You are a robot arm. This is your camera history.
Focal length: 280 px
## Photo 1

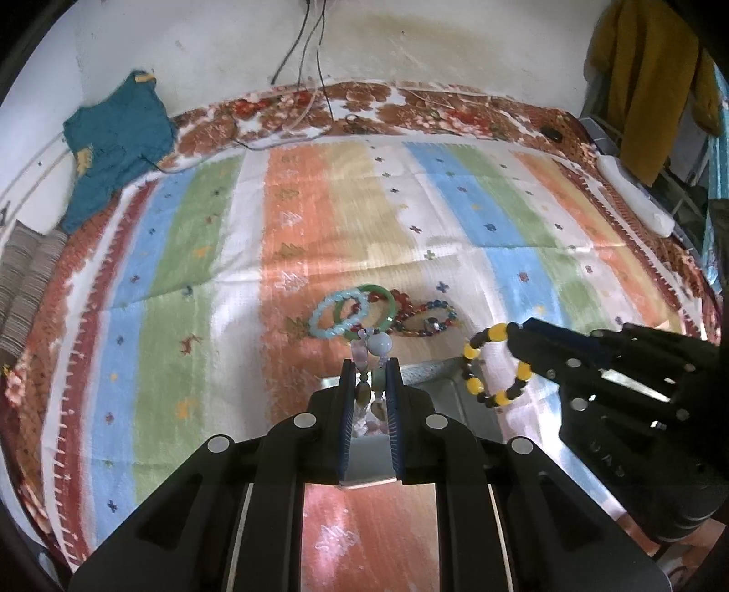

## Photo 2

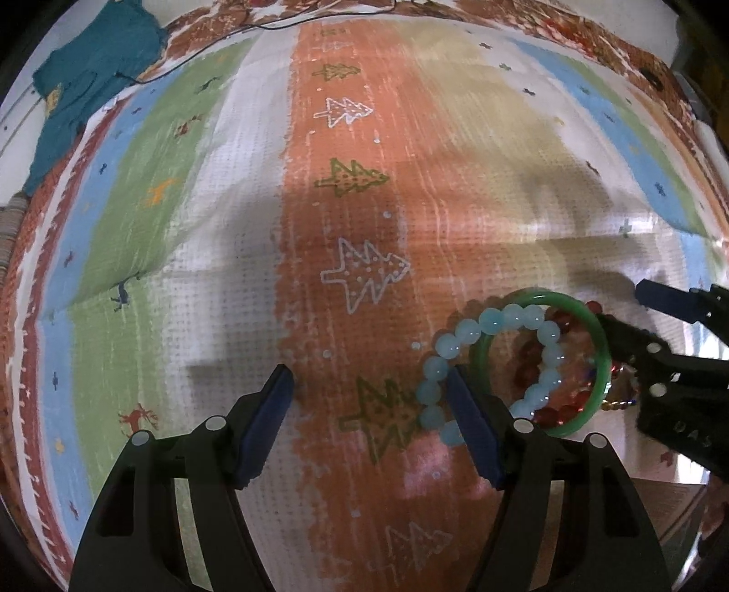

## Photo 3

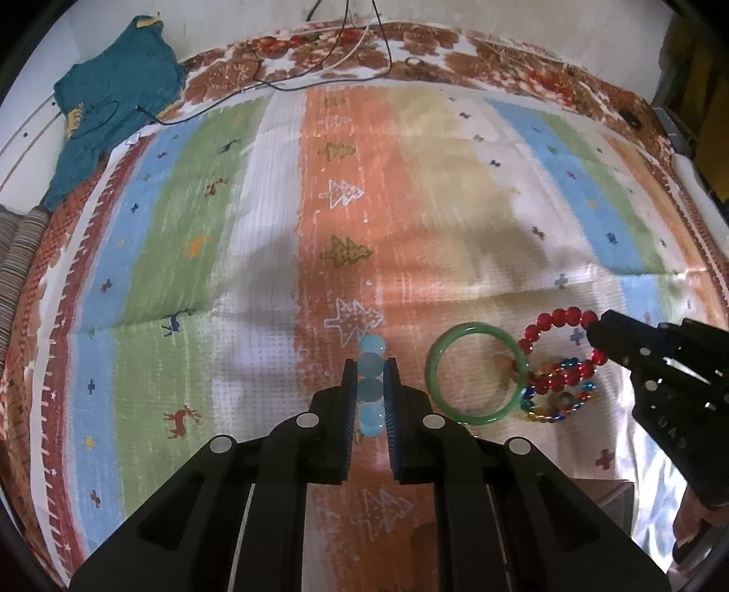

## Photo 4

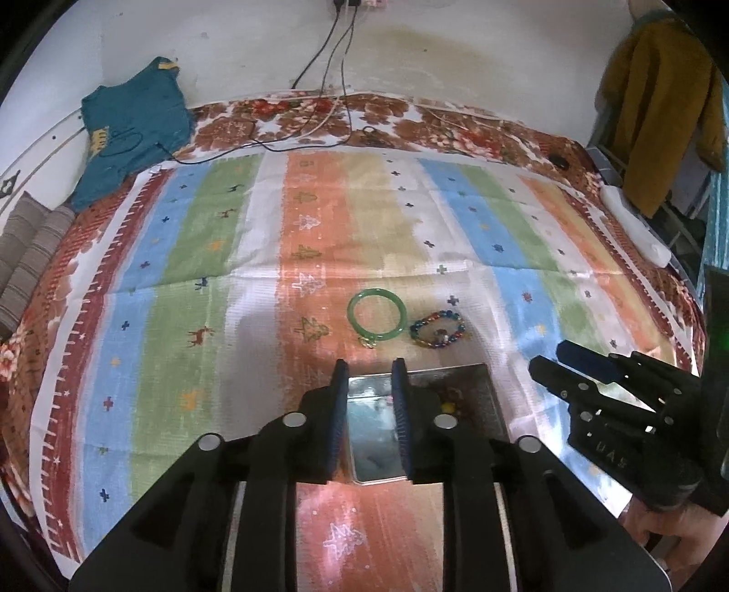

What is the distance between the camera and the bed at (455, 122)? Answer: approximately 78.2 cm
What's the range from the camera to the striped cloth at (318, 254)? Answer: approximately 39.5 cm
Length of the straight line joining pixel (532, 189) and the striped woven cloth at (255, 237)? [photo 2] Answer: approximately 16.6 cm
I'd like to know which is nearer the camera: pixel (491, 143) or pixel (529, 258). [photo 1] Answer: pixel (529, 258)
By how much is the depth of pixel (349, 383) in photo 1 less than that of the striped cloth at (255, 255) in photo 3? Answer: 12.2 cm
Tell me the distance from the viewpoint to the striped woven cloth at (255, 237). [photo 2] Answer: approximately 13.2 cm
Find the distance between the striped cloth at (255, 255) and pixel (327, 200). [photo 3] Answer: approximately 8.5 cm
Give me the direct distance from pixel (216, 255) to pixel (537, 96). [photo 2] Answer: approximately 31.3 cm
